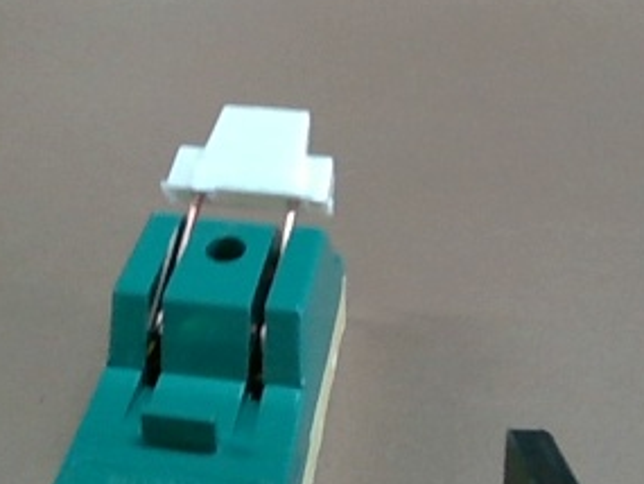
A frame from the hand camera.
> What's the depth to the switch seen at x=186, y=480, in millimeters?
About 165 mm
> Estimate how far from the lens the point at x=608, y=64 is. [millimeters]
About 350 mm
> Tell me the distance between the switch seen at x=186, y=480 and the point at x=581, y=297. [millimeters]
About 130 mm
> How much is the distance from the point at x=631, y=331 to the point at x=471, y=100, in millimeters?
About 124 mm
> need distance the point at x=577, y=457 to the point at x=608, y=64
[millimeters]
About 197 mm
